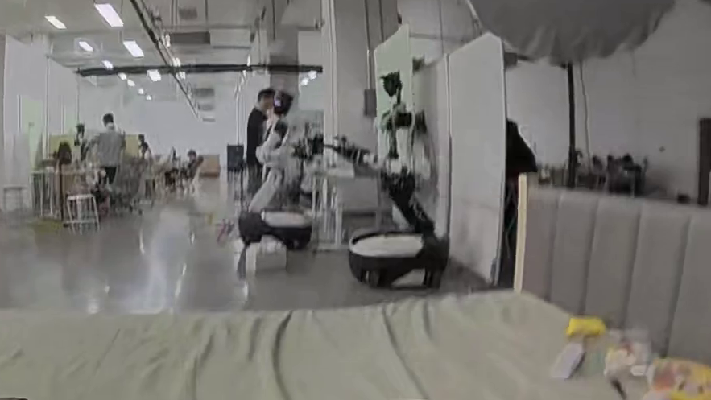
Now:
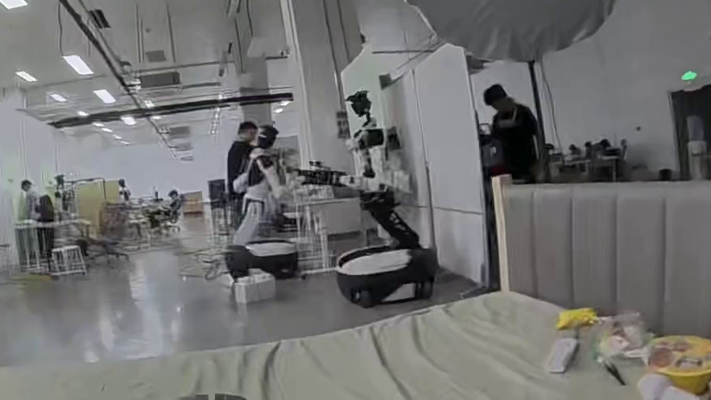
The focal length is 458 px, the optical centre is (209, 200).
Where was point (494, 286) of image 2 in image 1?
[505, 283]
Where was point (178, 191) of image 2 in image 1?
[196, 152]
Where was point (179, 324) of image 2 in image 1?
[184, 284]
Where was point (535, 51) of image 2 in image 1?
[577, 55]
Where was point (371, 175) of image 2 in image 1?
[395, 156]
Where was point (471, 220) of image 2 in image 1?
[487, 215]
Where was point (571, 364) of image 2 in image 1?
[576, 372]
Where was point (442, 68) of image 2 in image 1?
[476, 59]
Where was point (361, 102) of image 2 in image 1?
[392, 83]
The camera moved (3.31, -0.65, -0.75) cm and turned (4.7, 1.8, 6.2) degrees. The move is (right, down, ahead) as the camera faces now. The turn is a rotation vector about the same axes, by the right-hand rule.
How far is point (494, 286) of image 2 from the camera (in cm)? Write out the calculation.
Same point in image 1: (505, 283)
Lens distortion: too large to triangulate
Depth ≈ 273.8 cm
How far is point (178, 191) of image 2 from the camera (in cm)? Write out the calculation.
Same point in image 1: (196, 152)
Lens distortion: small
Without the rotation = (196, 152) rotated by (-4.7, -1.8, -6.2) degrees = (179, 192)
Disparity in x = 179 - 178 = 1 px, too small to triangulate
Depth ≈ 778.1 cm
